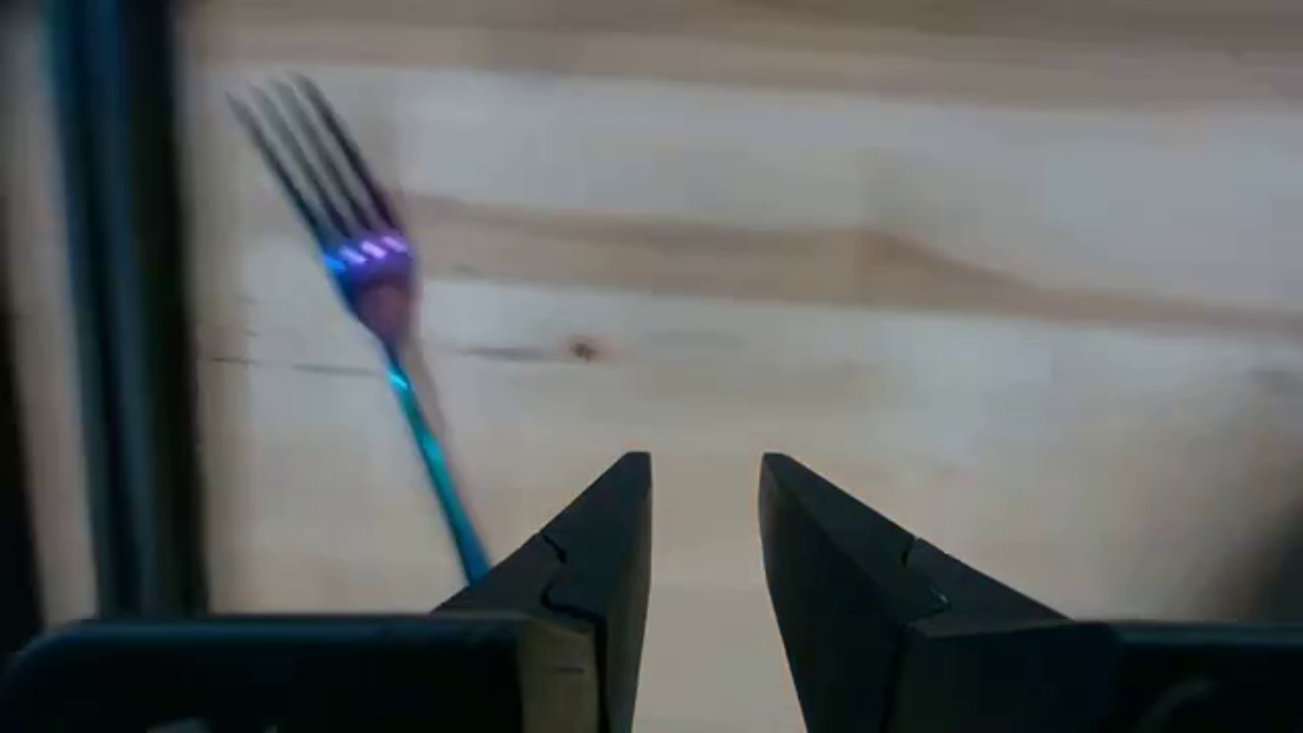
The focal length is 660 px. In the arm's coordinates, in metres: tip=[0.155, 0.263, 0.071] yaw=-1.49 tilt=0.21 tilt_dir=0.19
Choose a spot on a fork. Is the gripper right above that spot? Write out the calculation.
Fork: at (306, 143)
Going straight down, the gripper lands at: (698, 397)
Error right in the image ≈ -0.111 m
Error up in the image ≈ 0.072 m
Image right, in the arm's axes = (cos(yaw), sin(yaw)) = (cos(-1.49), sin(-1.49)) = (0.081, -0.997)
Image up, in the arm's axes = (-sin(yaw), cos(yaw)) = (0.997, 0.081)
Move = error right × image right + error up × image up = -0.111 × (0.081, -0.997) + 0.072 × (0.997, 0.081) = (0.063, 0.116) m
Target = tip + move = (0.155, 0.263) + (0.063, 0.116) = (0.218, 0.379) m
Length of the move = √(0.063² + 0.116²) = 0.132 m
Lined up (within 0.02 m)? 0.132 ≥ 0.02, so no
